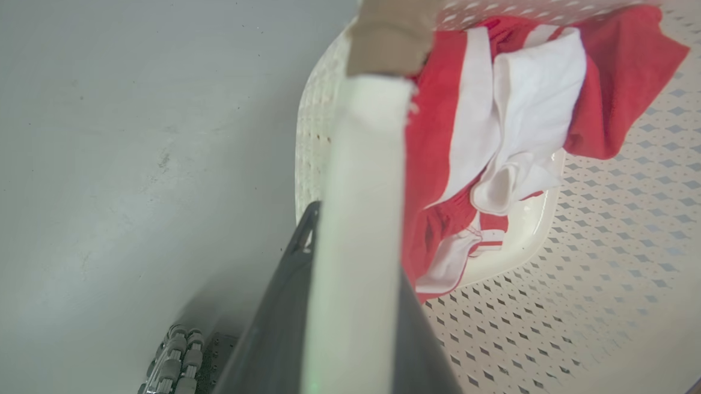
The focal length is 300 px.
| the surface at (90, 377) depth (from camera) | 39 centimetres |
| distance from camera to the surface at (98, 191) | 35 centimetres |
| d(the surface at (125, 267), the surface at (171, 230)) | 8 centimetres |
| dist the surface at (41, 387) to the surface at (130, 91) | 42 centimetres |
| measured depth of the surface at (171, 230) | 39 centimetres |
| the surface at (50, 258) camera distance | 35 centimetres |
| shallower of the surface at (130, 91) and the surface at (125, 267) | the surface at (130, 91) |
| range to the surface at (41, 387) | 37 centimetres |
